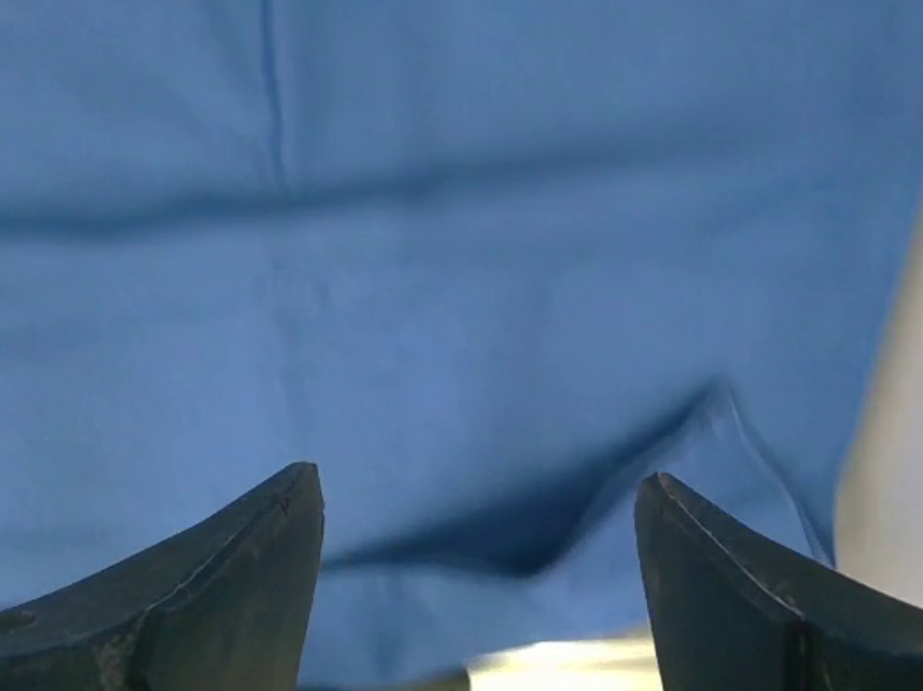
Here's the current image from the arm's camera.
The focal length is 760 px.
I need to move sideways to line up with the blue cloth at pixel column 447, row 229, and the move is 1.5 cm to the left.
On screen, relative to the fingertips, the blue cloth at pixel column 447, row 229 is higher.
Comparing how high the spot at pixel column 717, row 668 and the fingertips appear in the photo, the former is lower.
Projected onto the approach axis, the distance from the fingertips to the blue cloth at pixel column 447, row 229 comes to 18.1 cm.
